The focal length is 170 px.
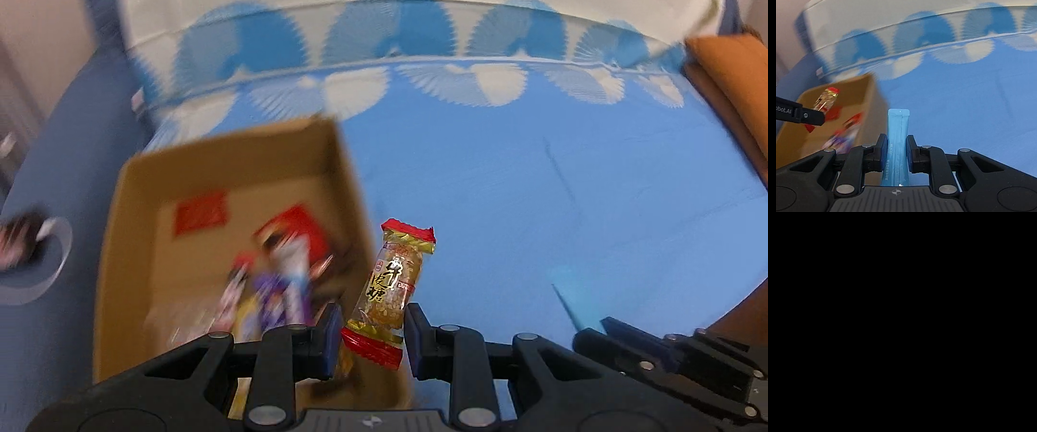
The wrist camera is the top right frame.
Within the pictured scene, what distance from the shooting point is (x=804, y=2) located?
742 mm

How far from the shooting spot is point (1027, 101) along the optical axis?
388 millimetres

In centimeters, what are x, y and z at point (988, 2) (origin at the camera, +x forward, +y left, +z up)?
(57.1, -34.7, 42.3)

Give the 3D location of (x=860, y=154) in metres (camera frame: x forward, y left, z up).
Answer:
(0.088, 0.024, -0.026)

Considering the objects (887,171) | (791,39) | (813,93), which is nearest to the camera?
(887,171)

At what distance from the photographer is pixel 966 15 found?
2.033ft

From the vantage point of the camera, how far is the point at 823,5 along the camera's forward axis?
0.630 meters

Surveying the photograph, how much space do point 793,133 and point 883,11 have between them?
0.575 m

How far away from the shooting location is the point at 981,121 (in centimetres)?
40.8

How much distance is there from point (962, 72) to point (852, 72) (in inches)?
19.64

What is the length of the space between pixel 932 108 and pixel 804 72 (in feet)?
1.926

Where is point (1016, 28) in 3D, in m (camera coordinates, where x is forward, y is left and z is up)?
(0.607, -0.499, 0.338)

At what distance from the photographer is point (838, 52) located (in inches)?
29.41

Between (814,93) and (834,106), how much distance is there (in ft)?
0.273

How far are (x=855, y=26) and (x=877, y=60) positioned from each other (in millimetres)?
191

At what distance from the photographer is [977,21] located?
2.051ft

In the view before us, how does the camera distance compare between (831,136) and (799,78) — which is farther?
(799,78)

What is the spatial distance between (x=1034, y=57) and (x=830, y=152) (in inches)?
26.53

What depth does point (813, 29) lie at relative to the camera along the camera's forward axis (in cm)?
68.4

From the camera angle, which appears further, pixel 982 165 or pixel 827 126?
pixel 827 126

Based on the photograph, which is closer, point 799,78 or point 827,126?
point 827,126

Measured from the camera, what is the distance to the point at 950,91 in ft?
1.698

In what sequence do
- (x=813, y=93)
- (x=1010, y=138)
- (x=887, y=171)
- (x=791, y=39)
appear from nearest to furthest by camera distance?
1. (x=887, y=171)
2. (x=1010, y=138)
3. (x=813, y=93)
4. (x=791, y=39)
